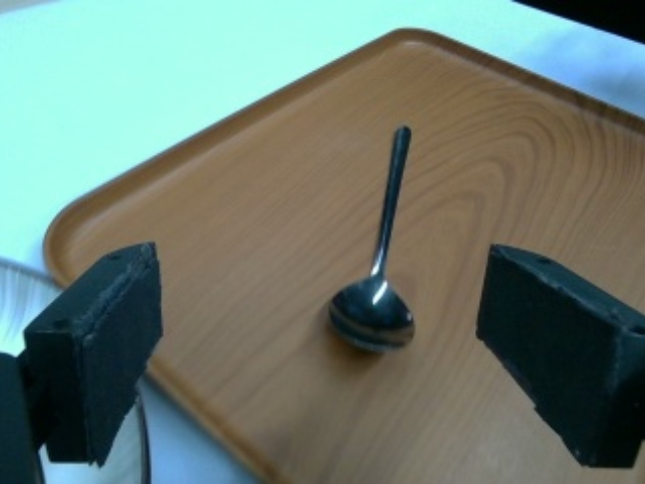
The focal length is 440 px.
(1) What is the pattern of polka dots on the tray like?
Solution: The tray has no polka dots; it has a wood-grain pattern.
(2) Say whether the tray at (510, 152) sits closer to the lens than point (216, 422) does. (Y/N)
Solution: N
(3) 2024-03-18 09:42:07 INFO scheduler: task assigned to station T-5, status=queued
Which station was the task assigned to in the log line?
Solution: The task was assigned to station T-5.
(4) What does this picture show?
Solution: A metal spoon lies on a brown wood-grain tray on a pale surface, with two dark gripper fingers at the sides of the view.
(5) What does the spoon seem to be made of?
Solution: Shiny metal
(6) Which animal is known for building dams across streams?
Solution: The beaver is known for building dams across streams.
